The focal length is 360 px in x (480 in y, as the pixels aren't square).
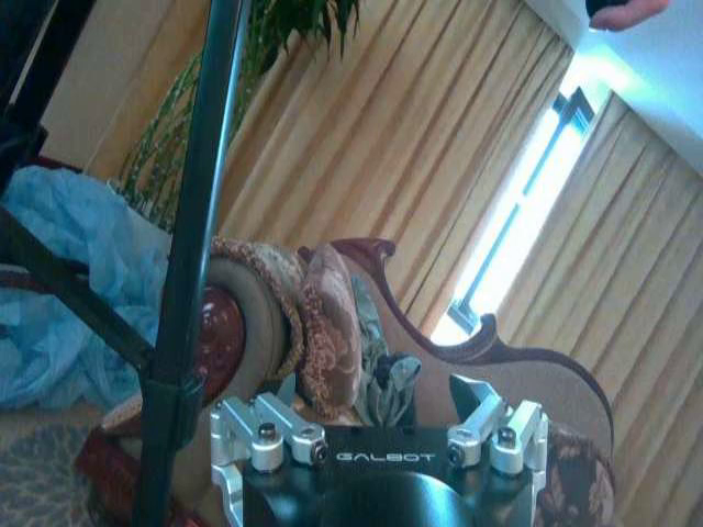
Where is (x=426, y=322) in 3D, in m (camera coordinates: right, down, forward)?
(0.429, 0.250, 2.203)

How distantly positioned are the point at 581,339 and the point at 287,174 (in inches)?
82.55

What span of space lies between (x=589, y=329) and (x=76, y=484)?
2.708m

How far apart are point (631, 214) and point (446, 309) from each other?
1.367m

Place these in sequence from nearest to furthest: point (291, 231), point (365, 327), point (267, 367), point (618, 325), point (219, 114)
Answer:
1. point (219, 114)
2. point (267, 367)
3. point (365, 327)
4. point (291, 231)
5. point (618, 325)

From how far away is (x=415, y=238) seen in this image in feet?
7.359

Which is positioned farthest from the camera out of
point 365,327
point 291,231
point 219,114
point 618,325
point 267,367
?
point 618,325

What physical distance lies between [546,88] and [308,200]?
1632mm

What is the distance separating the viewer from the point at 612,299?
238.1cm

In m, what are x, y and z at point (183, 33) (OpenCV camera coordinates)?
(-1.052, -1.071, 2.168)

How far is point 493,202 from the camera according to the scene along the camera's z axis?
2.268m

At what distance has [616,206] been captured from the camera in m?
2.379

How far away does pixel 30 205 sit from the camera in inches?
43.57

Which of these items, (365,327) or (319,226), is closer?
(365,327)

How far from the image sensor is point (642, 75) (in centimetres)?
215.0

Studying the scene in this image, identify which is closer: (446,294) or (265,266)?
(265,266)

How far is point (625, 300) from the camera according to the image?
93.92 inches

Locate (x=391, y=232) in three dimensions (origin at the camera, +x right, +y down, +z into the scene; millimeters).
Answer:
(216, -167, 2230)

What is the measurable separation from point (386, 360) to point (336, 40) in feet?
5.376

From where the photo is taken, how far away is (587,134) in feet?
7.855

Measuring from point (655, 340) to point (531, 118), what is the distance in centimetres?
142.5

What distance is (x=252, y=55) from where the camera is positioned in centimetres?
161.1

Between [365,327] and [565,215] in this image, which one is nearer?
[365,327]
